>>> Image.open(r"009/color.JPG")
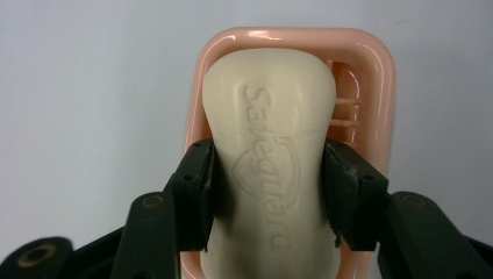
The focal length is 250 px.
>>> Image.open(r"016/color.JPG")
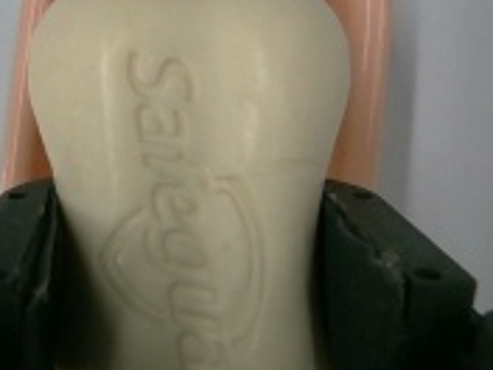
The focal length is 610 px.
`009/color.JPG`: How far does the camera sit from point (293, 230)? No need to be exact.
8 cm
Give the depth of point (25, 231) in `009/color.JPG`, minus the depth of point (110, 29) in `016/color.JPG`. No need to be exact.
12 cm
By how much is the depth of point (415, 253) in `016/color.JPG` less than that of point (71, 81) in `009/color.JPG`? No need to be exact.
11 cm
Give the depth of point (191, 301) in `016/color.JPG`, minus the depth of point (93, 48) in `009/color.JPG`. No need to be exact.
-10 cm
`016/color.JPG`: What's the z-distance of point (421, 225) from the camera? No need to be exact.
16 cm
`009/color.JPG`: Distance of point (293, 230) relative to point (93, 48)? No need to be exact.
19 cm
